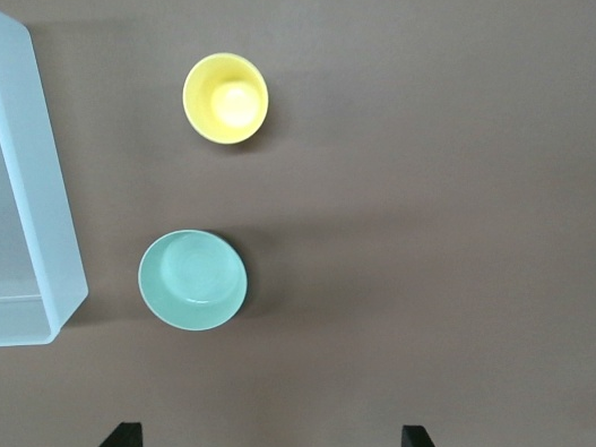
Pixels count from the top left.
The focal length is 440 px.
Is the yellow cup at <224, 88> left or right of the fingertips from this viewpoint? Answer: Left
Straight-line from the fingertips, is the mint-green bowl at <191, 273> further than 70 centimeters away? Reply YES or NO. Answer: NO
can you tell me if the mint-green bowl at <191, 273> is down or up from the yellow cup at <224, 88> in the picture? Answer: Down
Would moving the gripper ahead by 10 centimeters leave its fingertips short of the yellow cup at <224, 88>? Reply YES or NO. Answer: YES
